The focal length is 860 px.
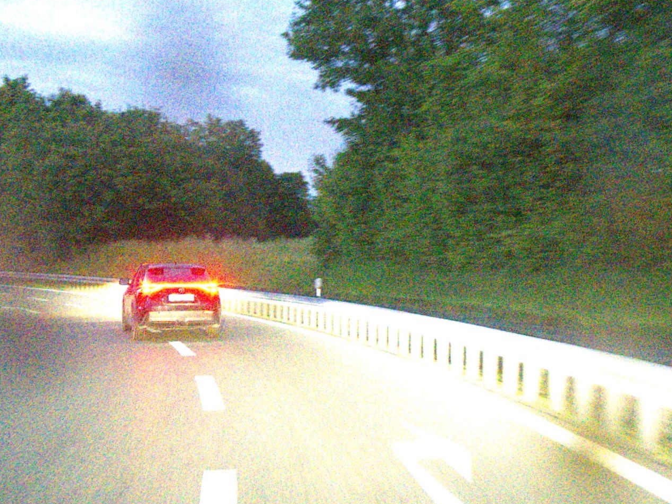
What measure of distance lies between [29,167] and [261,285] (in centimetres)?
3372

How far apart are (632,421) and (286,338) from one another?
35.1ft

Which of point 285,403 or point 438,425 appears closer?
point 438,425

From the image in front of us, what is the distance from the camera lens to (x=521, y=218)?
1828cm

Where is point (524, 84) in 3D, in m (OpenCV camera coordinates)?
(3.86, -3.26, 17.52)

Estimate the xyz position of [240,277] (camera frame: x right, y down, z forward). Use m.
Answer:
(-3.71, 0.95, 33.46)

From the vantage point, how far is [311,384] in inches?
454

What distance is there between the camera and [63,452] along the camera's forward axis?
745cm

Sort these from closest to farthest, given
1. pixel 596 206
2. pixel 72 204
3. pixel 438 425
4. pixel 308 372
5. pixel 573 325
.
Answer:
pixel 438 425 < pixel 573 325 < pixel 308 372 < pixel 596 206 < pixel 72 204

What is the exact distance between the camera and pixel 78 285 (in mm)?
49431

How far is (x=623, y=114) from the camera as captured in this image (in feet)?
47.0

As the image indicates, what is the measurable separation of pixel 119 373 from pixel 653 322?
7734mm

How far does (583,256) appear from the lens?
15.5m

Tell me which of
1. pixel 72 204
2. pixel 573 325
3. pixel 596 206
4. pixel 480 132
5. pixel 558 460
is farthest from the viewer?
pixel 72 204

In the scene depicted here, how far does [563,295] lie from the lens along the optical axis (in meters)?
14.3

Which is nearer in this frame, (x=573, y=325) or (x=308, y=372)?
(x=573, y=325)

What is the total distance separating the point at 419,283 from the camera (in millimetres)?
21556

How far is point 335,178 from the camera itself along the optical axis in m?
26.7

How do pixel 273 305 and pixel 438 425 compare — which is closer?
pixel 438 425

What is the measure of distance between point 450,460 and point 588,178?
32.2 feet

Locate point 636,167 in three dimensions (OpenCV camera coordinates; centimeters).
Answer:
(508, -136, 1441)

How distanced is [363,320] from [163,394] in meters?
7.14

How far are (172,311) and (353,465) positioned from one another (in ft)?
36.7
